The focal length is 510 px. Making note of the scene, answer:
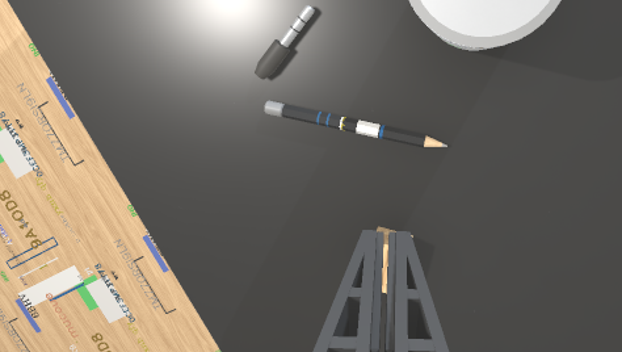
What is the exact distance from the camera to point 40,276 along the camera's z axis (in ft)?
4.298

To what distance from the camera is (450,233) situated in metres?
0.333

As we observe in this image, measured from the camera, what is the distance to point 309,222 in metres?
0.361

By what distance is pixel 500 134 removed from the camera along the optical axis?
30.9 centimetres

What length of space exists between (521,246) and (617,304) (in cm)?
7.6

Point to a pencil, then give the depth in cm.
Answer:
[351,125], 32.8 cm

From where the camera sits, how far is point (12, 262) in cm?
132.1

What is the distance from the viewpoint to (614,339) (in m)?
0.318

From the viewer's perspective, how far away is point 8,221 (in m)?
1.295

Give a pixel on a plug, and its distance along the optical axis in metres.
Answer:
(281, 46), 0.326 metres

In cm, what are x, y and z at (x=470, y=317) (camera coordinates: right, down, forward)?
(11.3, 10.0, 34.3)

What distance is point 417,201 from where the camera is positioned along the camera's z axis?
0.335m

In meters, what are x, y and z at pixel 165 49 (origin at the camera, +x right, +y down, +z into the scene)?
(-0.093, -0.084, 0.360)
